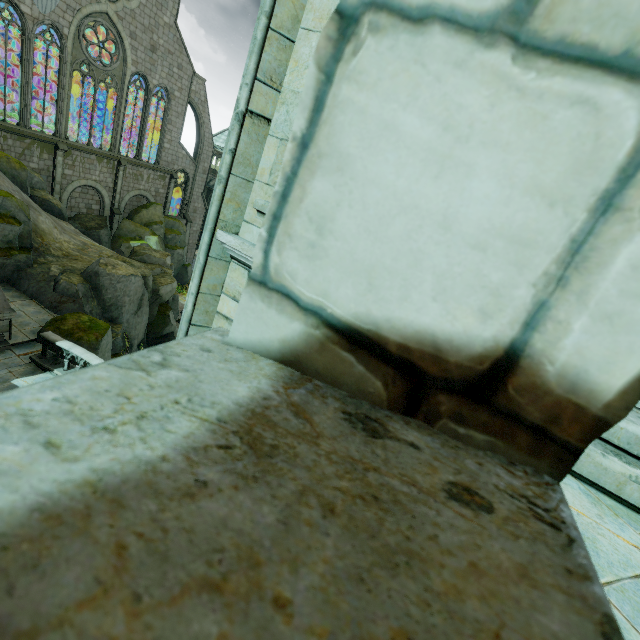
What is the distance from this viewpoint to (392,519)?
1.05 ft

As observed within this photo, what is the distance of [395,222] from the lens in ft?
1.51

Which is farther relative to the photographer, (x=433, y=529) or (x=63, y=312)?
(x=63, y=312)

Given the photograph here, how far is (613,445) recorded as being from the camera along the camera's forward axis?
2.24 m

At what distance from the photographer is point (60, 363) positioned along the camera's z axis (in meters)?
12.5

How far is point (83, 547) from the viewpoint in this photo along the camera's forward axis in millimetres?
238

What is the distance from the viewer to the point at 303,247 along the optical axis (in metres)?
0.52

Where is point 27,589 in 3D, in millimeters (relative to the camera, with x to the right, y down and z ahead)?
(-190, 175, 208)

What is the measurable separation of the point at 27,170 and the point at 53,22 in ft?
33.5

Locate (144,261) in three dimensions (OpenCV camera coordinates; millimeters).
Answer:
(-12588, -4196, 22953)

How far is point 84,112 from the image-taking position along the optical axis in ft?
109

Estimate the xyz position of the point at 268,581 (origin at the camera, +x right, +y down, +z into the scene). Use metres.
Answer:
(-0.04, 0.20, 0.24)

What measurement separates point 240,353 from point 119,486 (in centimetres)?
32

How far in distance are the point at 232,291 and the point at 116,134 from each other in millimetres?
32909

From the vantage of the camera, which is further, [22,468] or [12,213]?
[12,213]

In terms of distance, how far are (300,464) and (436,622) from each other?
177mm

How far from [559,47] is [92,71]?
34976 mm

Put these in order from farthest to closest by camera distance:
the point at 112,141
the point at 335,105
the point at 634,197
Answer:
1. the point at 112,141
2. the point at 335,105
3. the point at 634,197

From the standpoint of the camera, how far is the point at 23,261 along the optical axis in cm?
1639

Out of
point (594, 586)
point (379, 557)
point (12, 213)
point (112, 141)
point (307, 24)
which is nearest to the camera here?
point (379, 557)

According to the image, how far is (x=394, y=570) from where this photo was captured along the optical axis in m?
0.27

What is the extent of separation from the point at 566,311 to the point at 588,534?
79.5 inches

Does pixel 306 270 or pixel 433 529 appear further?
pixel 306 270
